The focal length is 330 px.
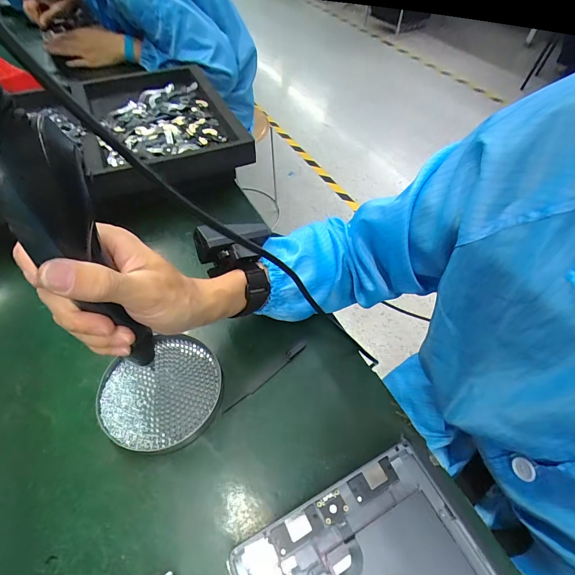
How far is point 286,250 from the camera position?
0.341 m

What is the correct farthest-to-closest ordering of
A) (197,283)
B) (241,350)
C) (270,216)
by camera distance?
(270,216), (241,350), (197,283)

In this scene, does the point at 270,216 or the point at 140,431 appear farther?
the point at 270,216

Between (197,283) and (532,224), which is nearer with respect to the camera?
(532,224)

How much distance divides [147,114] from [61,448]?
1.628 feet

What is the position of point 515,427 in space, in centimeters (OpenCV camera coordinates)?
(17.7, 10.8, 25.5)

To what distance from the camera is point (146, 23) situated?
66.0cm

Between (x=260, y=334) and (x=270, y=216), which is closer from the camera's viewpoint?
(x=260, y=334)

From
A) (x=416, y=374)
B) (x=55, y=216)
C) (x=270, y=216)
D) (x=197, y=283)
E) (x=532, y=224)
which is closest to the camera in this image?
(x=55, y=216)

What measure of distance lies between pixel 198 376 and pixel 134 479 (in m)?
0.100

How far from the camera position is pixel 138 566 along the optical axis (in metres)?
0.253

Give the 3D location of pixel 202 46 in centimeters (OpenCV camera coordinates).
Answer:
(-17.9, -50.5, 69.1)

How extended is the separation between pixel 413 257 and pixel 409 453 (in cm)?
17.3

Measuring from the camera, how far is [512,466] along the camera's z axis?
0.308 meters

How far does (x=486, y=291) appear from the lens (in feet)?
0.870

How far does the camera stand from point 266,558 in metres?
0.239

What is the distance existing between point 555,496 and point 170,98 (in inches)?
28.08

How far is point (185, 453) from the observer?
11.82 inches

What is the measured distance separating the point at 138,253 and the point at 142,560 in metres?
0.237

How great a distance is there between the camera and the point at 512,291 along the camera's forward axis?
0.808 ft

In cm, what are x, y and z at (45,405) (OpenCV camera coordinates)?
(-23.8, 11.6, 32.3)

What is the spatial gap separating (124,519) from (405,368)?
43.0cm

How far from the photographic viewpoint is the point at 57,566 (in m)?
0.251
